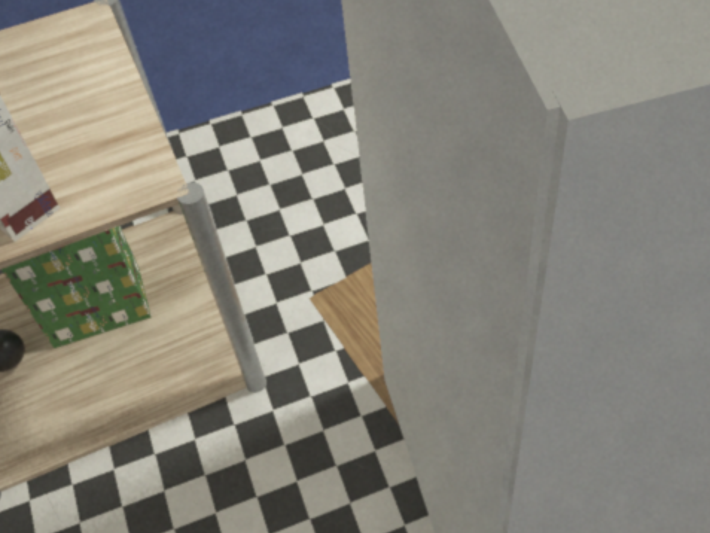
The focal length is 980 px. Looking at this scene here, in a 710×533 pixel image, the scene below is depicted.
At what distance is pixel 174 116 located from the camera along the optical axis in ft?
7.63

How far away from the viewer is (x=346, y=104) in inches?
44.35

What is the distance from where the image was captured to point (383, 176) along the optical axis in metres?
0.57

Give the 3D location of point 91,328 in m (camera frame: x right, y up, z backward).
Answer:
(-0.248, -0.058, -0.961)

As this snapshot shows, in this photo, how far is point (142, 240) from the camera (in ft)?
3.39

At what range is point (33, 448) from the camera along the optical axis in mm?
913

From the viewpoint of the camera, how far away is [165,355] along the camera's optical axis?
0.95 metres

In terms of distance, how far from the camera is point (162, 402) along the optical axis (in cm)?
92.8

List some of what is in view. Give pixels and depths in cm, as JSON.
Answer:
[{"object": "ball", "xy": [0, 350], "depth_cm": 93.0}]

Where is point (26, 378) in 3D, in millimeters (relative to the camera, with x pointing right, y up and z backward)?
(-305, -104, -954)

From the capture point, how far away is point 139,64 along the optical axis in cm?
87.3
